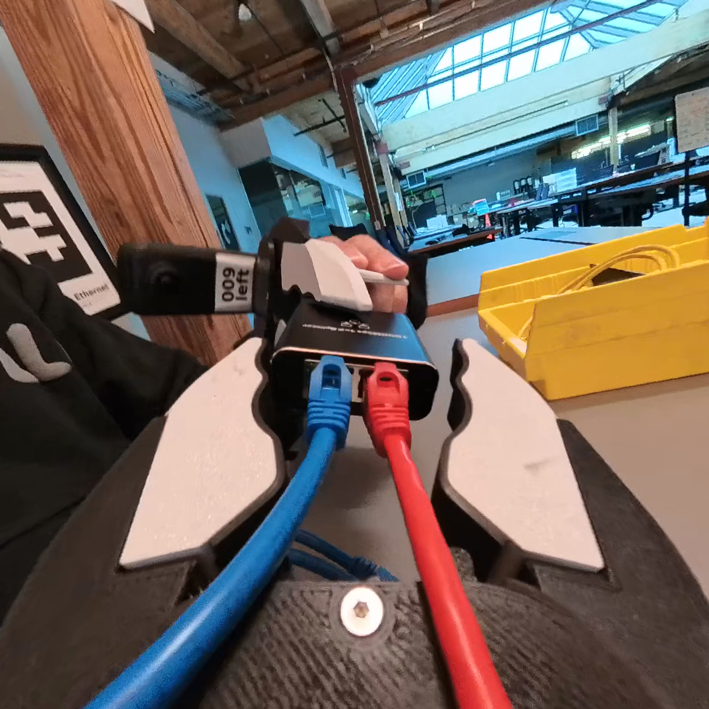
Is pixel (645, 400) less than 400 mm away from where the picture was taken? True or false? true
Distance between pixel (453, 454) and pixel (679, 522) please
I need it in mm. 202
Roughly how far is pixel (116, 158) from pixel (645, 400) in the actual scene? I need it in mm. 931
